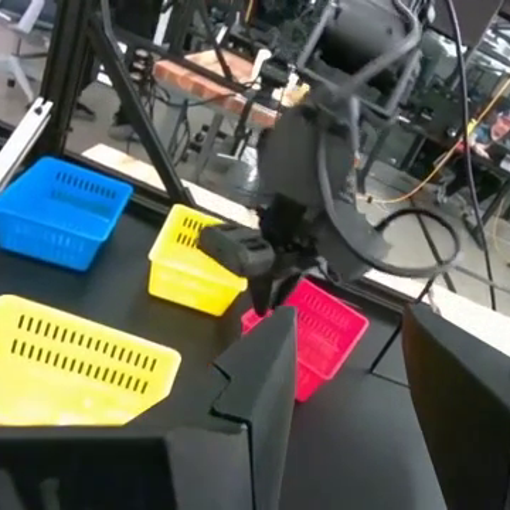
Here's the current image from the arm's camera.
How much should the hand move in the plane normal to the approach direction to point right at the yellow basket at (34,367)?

left by 0.252 meters, down by 0.173 meters

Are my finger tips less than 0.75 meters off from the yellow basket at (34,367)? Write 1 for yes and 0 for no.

1

